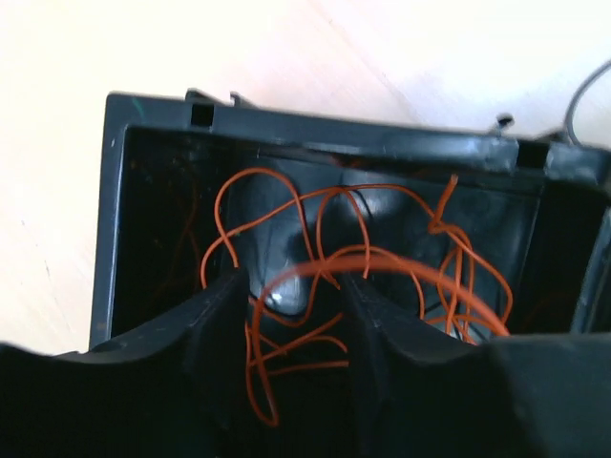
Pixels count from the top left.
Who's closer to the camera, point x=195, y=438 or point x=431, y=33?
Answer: point x=195, y=438
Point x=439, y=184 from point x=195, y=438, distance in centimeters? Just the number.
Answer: 13.4
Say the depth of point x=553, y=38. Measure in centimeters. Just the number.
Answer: 15.1
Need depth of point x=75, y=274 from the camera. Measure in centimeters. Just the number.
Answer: 22.3
